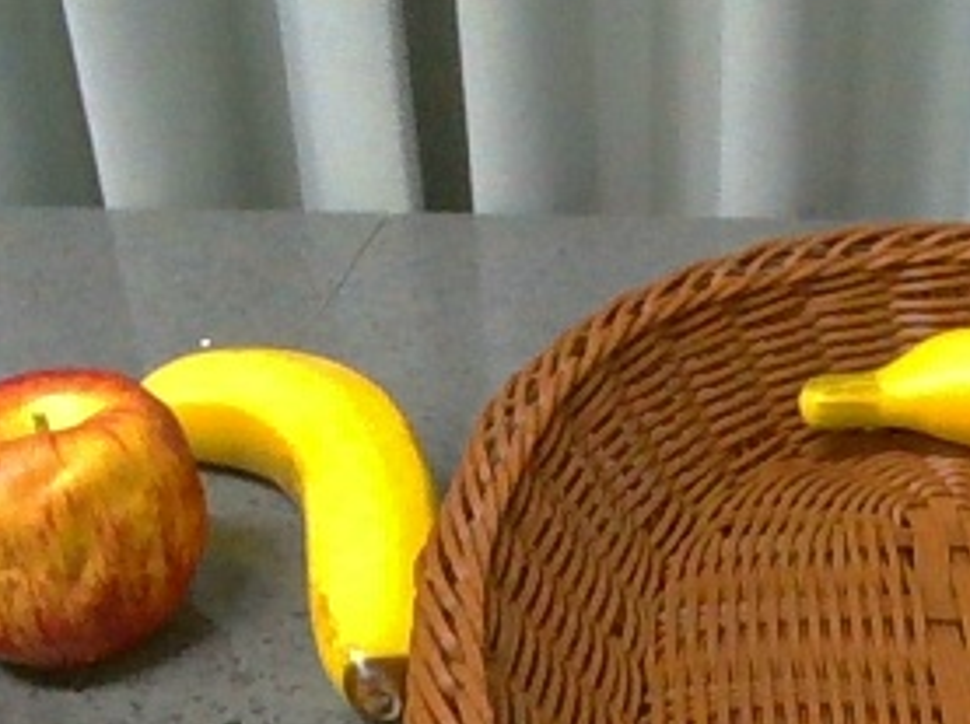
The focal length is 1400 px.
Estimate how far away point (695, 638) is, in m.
0.35
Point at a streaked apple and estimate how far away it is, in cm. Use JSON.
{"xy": [47, 487], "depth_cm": 32.7}
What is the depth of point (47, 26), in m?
0.64
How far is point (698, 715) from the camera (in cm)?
32.2
